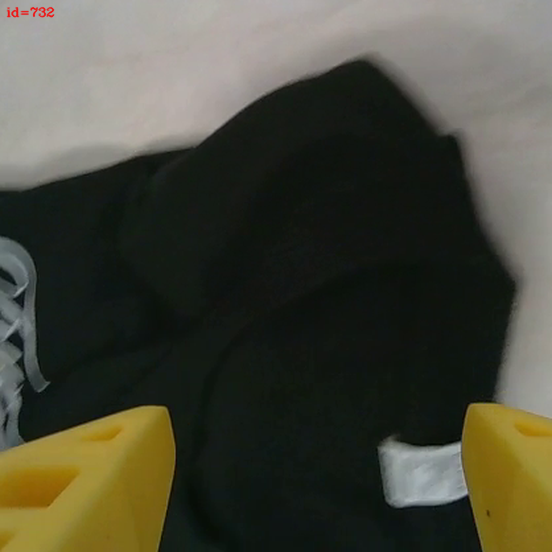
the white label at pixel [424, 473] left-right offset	3.5 centimeters to the right
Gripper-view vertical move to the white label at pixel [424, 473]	down
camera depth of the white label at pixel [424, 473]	16.2 centimeters
